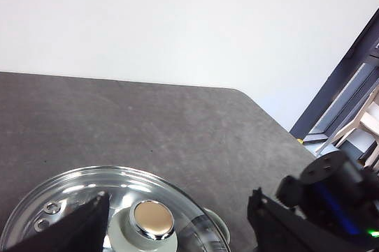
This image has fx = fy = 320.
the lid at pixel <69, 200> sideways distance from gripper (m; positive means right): -0.127
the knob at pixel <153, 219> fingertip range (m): 0.169
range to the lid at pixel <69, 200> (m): 0.367
